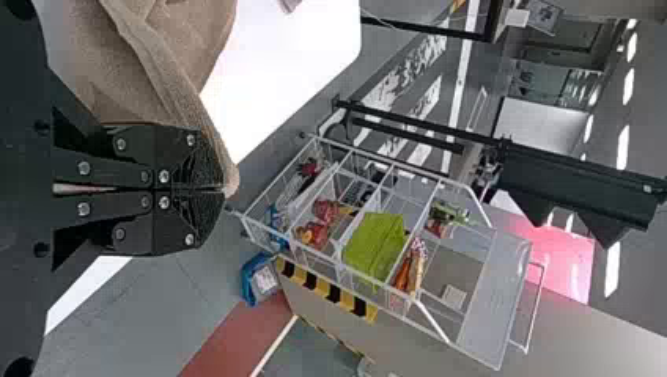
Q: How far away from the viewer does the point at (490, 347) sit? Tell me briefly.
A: That's 1.49m.
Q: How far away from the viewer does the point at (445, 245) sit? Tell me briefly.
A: That's 2.41m.
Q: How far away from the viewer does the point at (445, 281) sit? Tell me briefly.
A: That's 2.22m.
